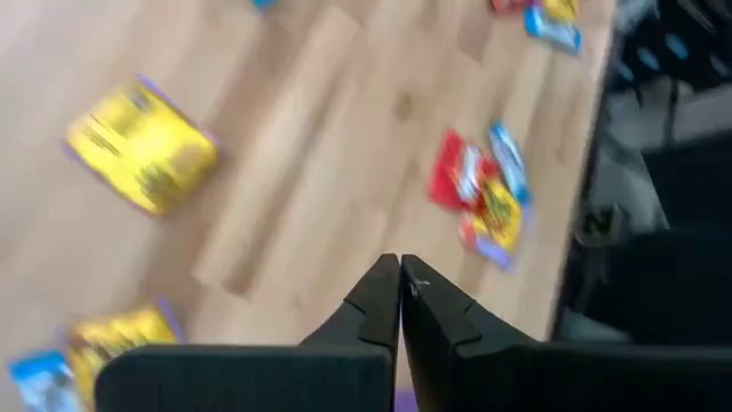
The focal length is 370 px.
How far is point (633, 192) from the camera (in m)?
1.902
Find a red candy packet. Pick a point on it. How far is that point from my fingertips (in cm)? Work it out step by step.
Where the fingertips would meet: at (402, 273), depth ≈ 11.0 cm
Red candy packet: at (466, 167), depth ≈ 38.7 cm
Ahead = object depth - fingertip depth = 38.7 - 11.0 = 27.7 cm
Right of the fingertips ≈ 9.2 cm
Down from the fingertips ≈ -6.2 cm
Distance = √(ahead² + right² + down²) = √(27.7² + 9.2² + (-6.2)²) = 29.8 cm
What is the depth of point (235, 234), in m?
0.295
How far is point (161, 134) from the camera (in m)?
0.269
